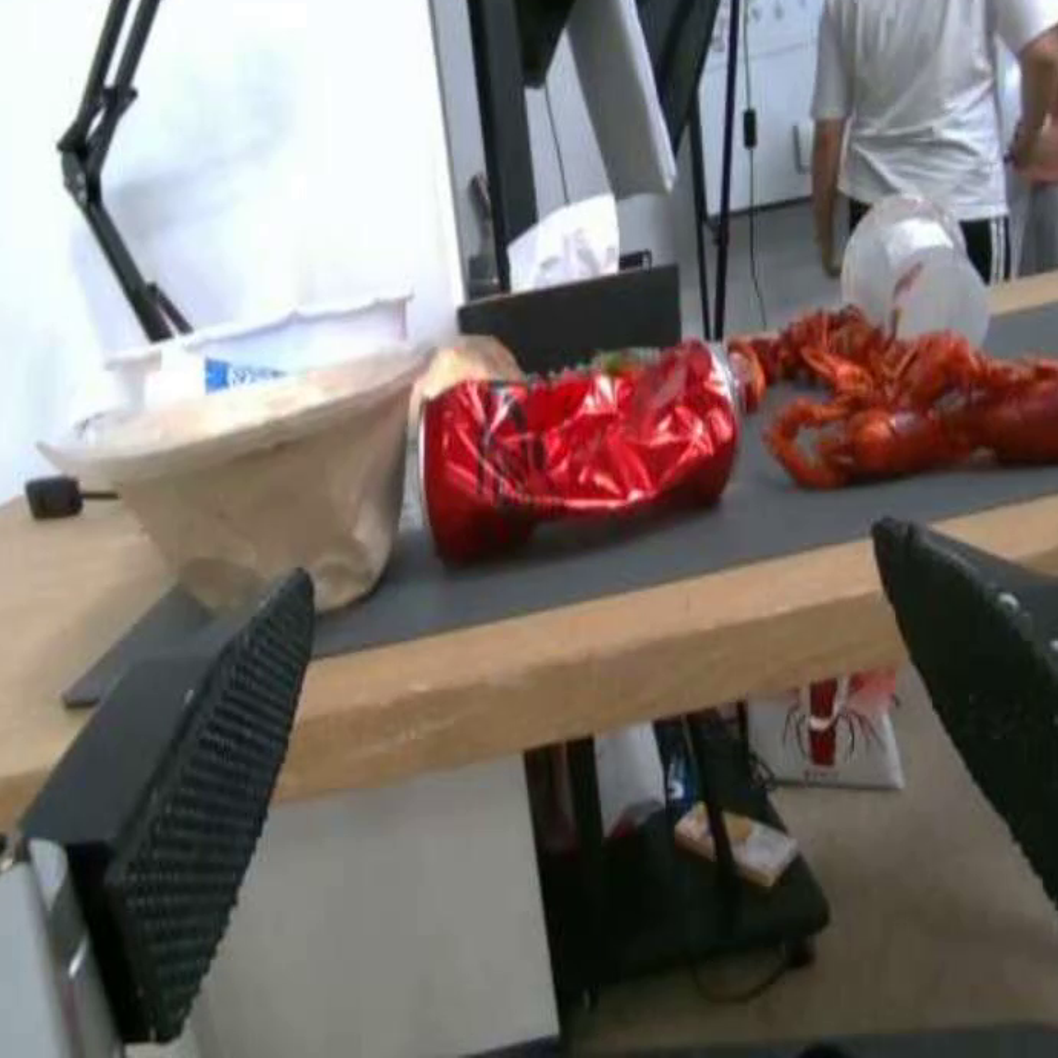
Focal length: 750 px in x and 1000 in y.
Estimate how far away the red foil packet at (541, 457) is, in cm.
29.4
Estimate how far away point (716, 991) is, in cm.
110.3
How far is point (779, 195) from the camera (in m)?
2.546
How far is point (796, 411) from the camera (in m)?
0.319
